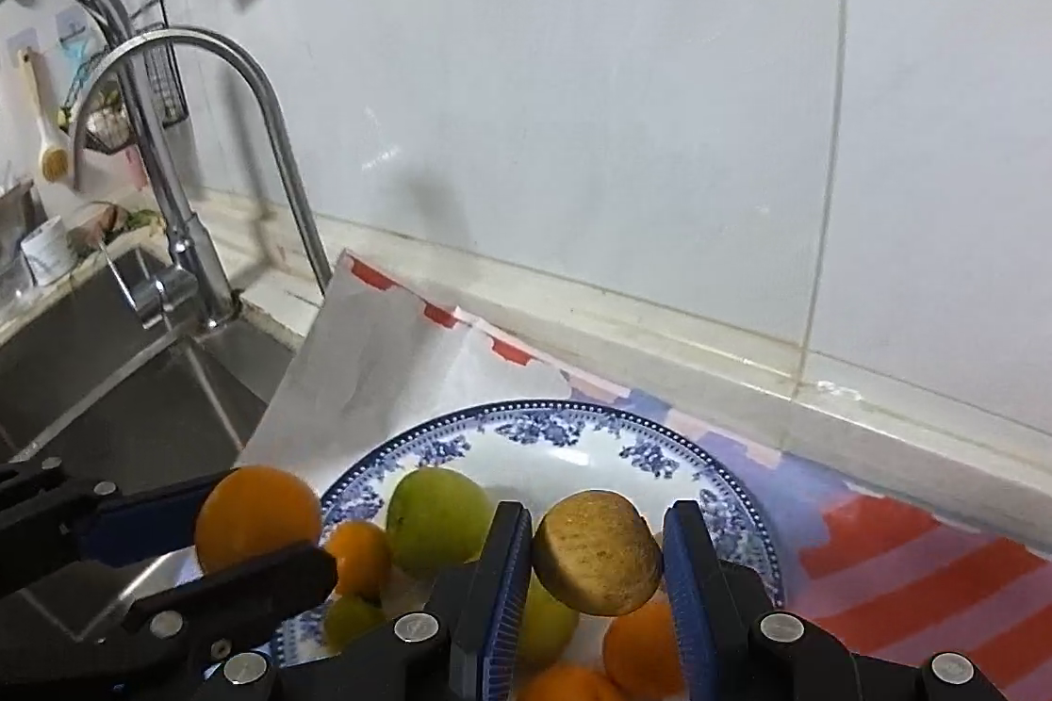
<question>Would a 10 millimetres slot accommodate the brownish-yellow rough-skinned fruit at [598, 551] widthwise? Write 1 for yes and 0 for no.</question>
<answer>0</answer>
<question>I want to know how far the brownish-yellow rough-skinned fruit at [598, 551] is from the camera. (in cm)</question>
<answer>11.8 centimetres</answer>
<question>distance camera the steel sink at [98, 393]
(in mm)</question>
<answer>405 millimetres</answer>
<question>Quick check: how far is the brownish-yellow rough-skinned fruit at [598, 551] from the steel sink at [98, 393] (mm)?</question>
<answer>559 millimetres</answer>
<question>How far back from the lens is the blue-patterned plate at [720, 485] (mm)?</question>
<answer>262 millimetres</answer>
